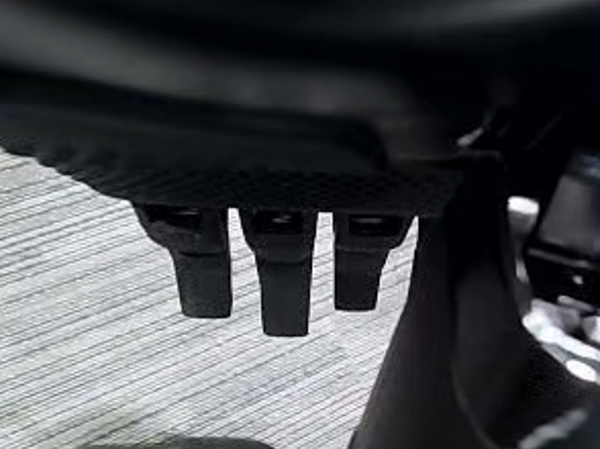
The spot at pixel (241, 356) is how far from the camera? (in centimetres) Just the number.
58.1
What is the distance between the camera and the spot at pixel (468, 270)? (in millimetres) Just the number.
71
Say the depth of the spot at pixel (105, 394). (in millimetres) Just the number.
538
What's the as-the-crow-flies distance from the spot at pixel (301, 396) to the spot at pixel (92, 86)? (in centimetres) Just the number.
54.7
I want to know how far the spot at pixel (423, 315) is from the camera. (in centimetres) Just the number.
7.8
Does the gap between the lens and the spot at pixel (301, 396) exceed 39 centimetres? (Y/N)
Y
